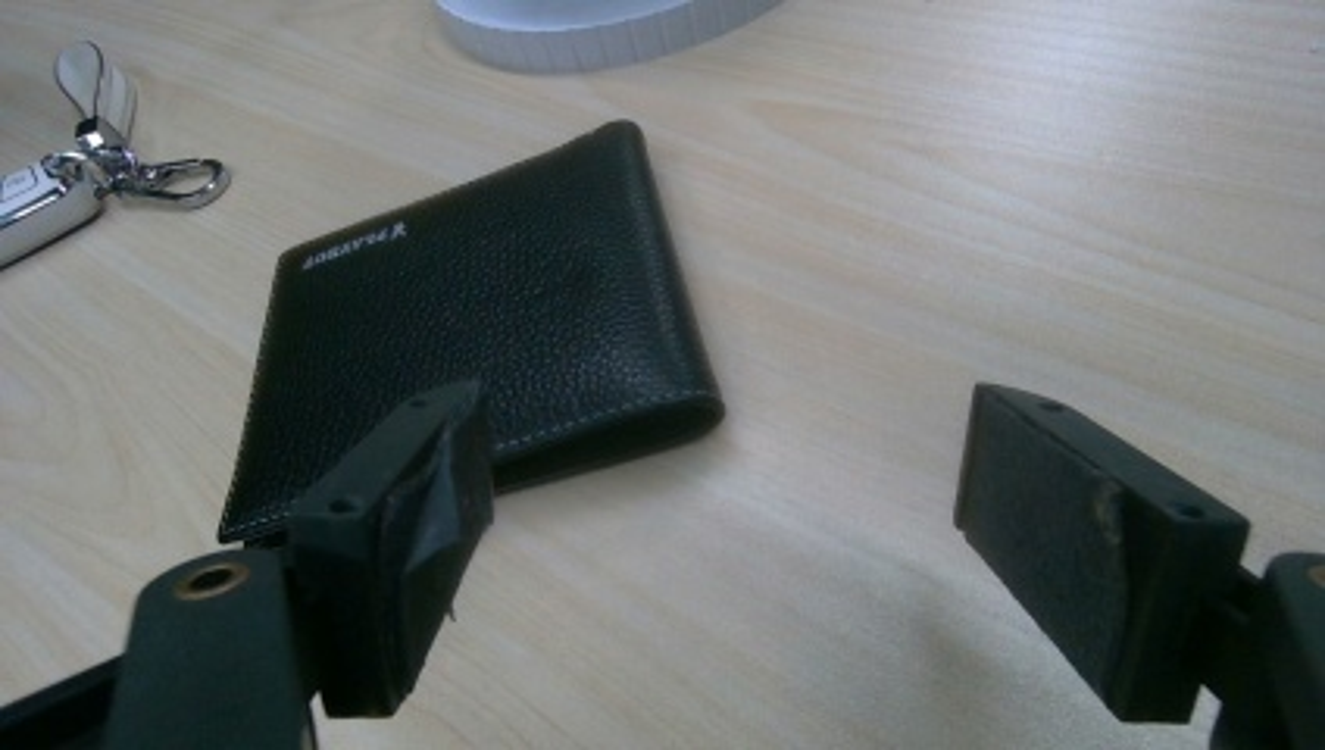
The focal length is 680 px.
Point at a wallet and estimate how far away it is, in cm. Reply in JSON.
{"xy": [507, 285], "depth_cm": 17.1}
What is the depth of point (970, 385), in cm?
14.8
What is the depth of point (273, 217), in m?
0.230
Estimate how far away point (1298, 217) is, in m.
0.154
